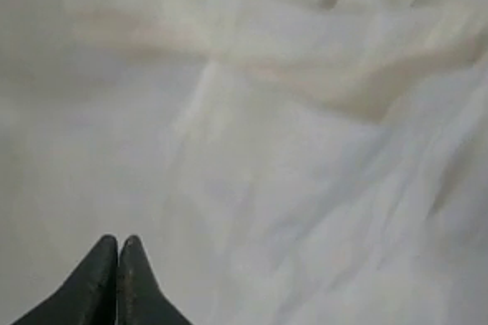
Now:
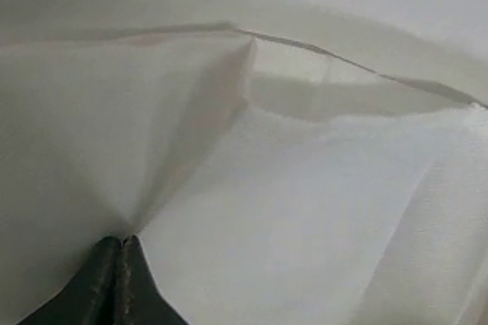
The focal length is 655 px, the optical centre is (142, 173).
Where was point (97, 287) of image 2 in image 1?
on the gripper
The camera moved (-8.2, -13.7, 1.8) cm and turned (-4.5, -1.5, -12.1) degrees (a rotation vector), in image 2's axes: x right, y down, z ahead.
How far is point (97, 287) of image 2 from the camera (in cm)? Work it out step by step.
In image 1: it moves with the camera, so can't triangulate
Depth by eye ≈ 11.1 cm
